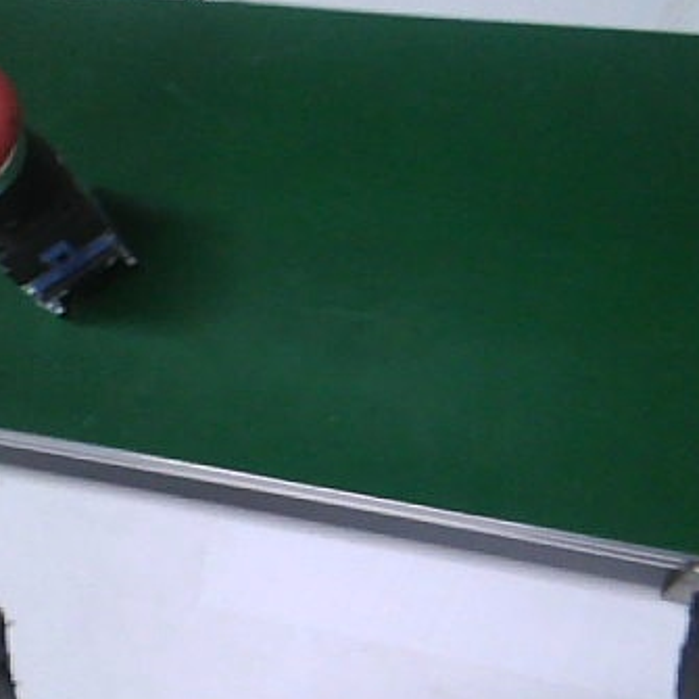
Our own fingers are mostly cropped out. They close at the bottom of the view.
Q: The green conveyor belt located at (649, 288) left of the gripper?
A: No.
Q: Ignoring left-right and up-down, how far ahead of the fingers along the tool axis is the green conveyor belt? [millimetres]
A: Something like 170 millimeters.
